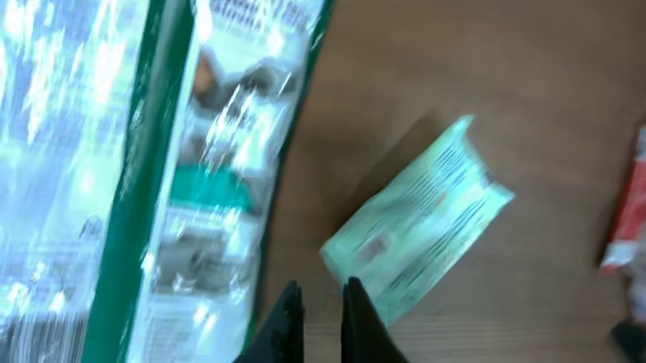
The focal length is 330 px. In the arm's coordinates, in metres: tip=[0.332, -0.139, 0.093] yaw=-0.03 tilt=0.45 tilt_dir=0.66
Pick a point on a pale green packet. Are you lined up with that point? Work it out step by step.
Pale green packet: pixel (407, 236)
Going straight down, the gripper lands at: (264, 215)
Error right in the image ≈ 0.089 m
Error up in the image ≈ -0.020 m
Image right, in the arm's axes = (cos(yaw), sin(yaw)) = (cos(-0.03), sin(-0.03)) = (1.000, -0.030)
Image up, in the arm's axes = (-sin(yaw), cos(yaw)) = (0.030, 1.000)
Move = error right × image right + error up × image up = 0.089 × (1.000, -0.030) + (-0.020) × (0.030, 1.000) = (0.088, -0.023) m
Target = tip + move = (0.332, -0.139) + (0.088, -0.023) = (0.420, -0.162) m
Length of the move = √(0.088² + (-0.023)²) = 0.091 m
Lined up (within 0.02 m)? 0.091 ≥ 0.02, so no
